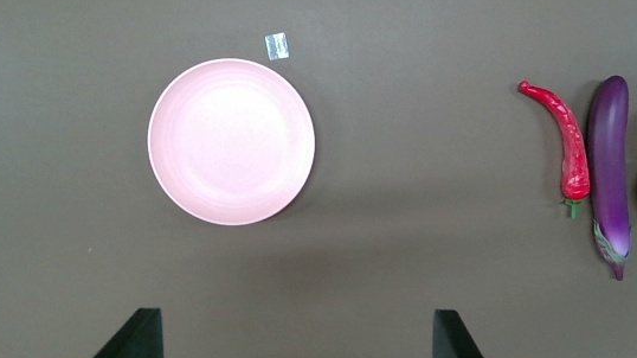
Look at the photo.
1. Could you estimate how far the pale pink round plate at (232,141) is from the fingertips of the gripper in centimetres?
41.3 cm away.
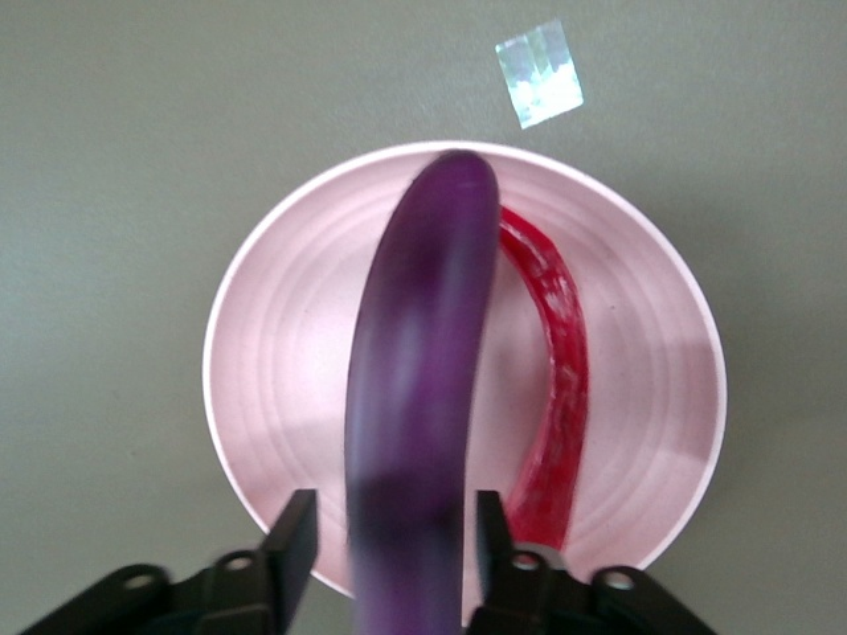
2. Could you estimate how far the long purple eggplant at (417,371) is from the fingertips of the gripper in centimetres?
6.1 cm away.
